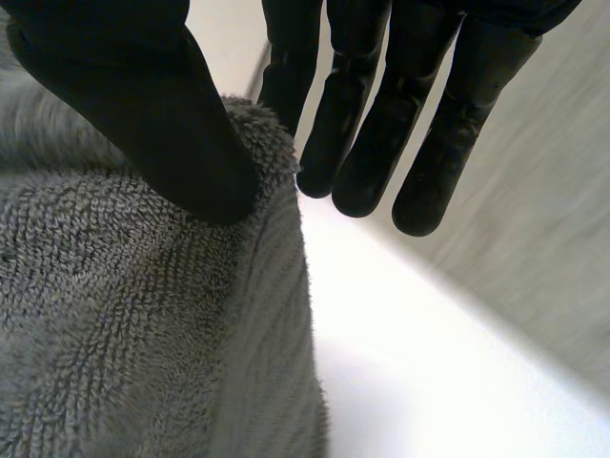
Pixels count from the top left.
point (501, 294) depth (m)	0.506
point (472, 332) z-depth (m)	0.470
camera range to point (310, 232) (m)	0.511
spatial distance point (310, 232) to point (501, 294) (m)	0.273
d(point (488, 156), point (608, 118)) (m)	0.135
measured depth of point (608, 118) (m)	0.439
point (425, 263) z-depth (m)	0.579
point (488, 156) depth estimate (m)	0.525
